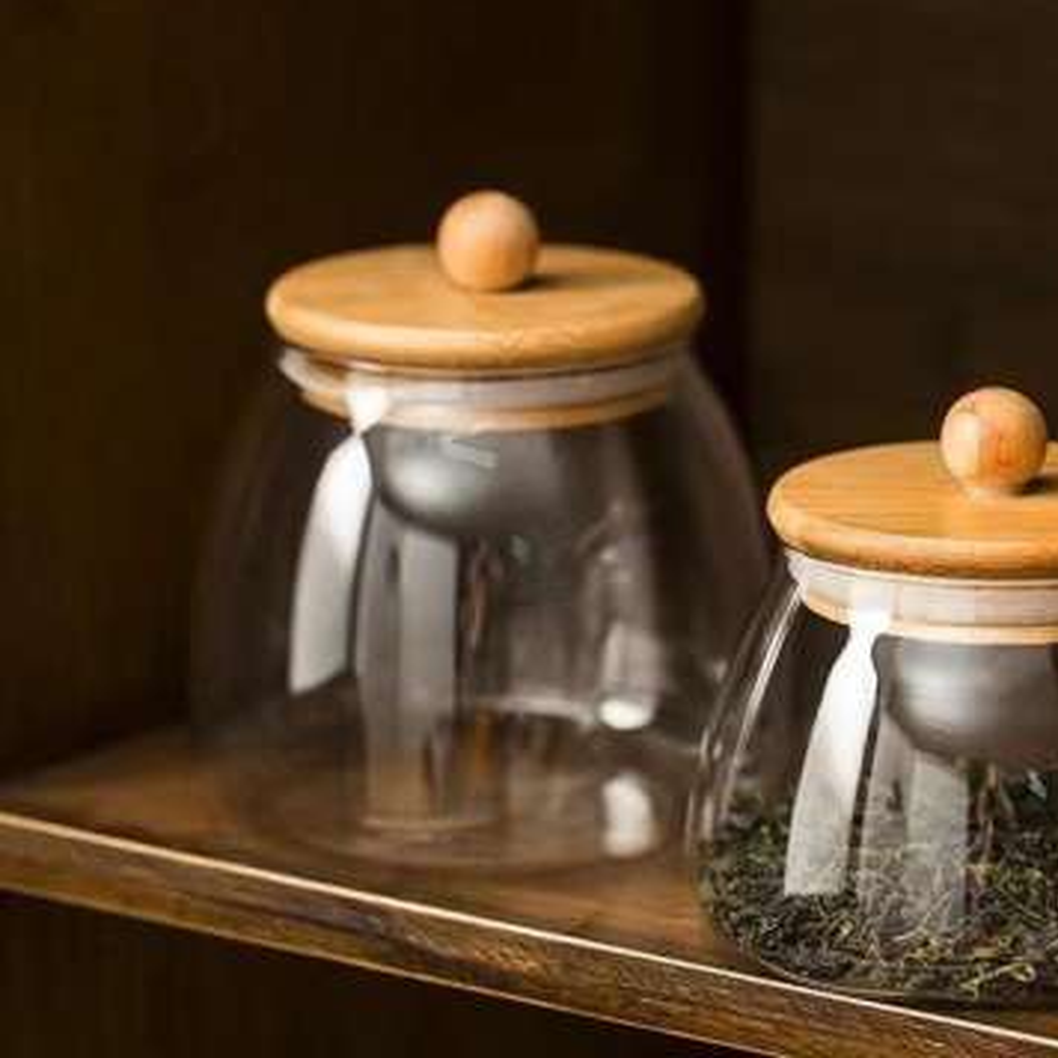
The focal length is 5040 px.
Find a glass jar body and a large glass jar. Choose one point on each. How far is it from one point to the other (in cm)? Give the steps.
Glass jar body: pixel (994, 786), depth: about 93.5 cm
Large glass jar: pixel (474, 554), depth: about 102.8 cm
Gap in the image plane: about 11.0 cm
Depth gap = 102.8 - 93.5 = 9.3 cm
Straight-line distance = sqrt(gap in the image plane^2 + depth gap^2) = sqrt(11.0^2 + 9.3^2) = 14.4 cm
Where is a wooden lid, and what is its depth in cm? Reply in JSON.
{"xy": [991, 503], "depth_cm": 94.1}
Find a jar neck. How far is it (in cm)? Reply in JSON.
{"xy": [1000, 601], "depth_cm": 92.6}
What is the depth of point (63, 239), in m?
1.05
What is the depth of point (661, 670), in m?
1.05
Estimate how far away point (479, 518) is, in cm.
102.5
